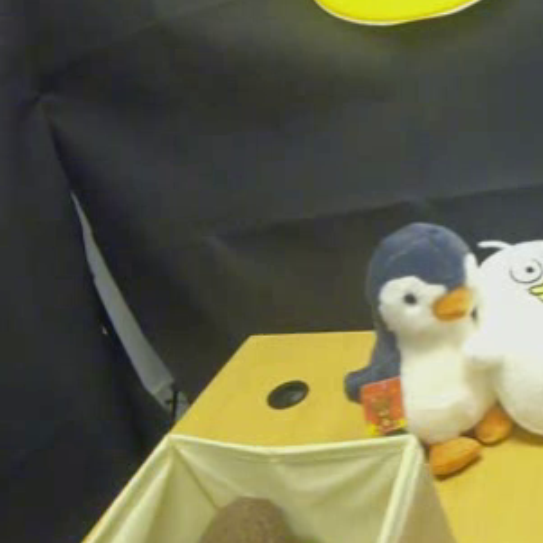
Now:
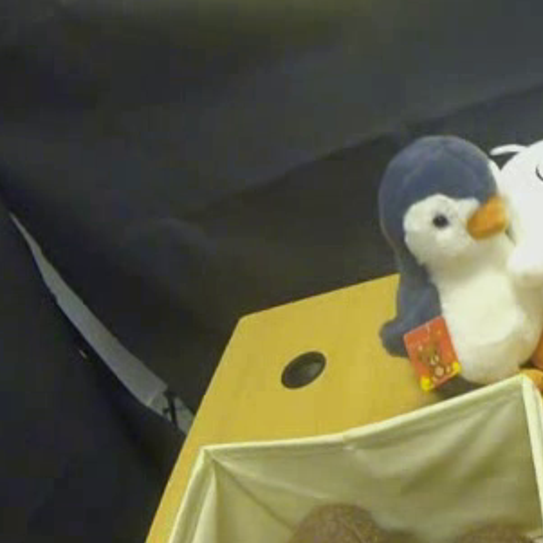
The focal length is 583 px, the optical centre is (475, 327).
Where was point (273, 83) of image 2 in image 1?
[324, 136]
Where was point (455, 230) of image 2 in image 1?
[421, 308]
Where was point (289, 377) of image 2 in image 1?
[274, 398]
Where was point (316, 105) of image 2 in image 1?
[358, 164]
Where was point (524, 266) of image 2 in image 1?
[475, 350]
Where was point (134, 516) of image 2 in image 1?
[108, 486]
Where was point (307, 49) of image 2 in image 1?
[360, 112]
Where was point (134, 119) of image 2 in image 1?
[198, 141]
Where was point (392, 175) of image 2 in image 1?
[382, 251]
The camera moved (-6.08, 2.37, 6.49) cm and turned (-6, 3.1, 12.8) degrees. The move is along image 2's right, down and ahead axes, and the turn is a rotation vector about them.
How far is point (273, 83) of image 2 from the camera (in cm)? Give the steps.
In image 1: (324, 136)
Lens distortion: too large to triangulate
Depth ≈ 57.2 cm
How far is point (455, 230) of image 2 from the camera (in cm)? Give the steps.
In image 1: (421, 308)
Lens distortion: too large to triangulate
Depth ≈ 37.6 cm
